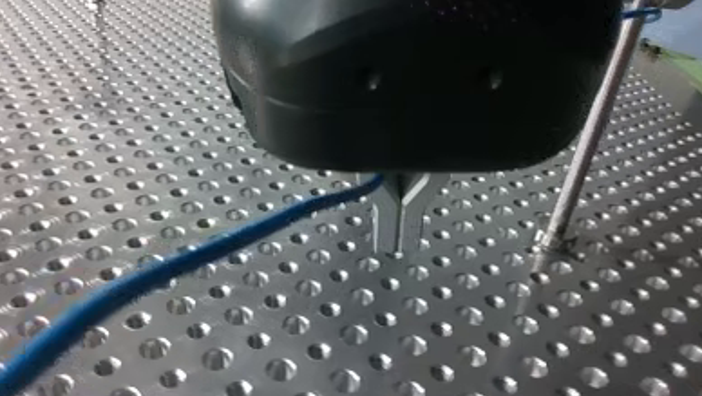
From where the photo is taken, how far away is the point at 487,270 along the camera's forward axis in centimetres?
22.7

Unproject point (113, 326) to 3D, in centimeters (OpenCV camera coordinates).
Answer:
(-7.6, 4.1, 17.7)

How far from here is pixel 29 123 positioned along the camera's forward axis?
0.295m

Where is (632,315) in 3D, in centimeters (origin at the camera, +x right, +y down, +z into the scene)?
(10.8, 4.5, 20.9)

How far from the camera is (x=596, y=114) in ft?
0.704

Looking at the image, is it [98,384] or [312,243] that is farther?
[312,243]

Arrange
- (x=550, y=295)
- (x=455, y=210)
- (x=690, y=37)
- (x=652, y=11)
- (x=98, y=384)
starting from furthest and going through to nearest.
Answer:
(x=690, y=37)
(x=455, y=210)
(x=550, y=295)
(x=652, y=11)
(x=98, y=384)

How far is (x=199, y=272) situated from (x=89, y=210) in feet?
0.205

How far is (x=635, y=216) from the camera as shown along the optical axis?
275mm

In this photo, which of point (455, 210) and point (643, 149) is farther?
point (643, 149)

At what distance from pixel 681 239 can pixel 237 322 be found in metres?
0.211

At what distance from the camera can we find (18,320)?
0.576ft

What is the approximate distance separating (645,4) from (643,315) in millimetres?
114

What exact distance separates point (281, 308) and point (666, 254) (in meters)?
0.177

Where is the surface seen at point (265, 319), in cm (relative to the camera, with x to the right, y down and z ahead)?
(-2.9, 4.1, 18.7)

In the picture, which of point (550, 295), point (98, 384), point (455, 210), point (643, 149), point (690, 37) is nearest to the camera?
point (98, 384)

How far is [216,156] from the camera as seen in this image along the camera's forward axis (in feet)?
0.937

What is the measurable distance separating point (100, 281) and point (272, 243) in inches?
2.53

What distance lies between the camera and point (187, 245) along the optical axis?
218 mm

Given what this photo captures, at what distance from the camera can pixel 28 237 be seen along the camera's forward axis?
0.693 ft

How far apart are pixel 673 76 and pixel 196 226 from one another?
0.480 m

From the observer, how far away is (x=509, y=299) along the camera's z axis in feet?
0.686

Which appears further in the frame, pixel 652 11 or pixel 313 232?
pixel 313 232
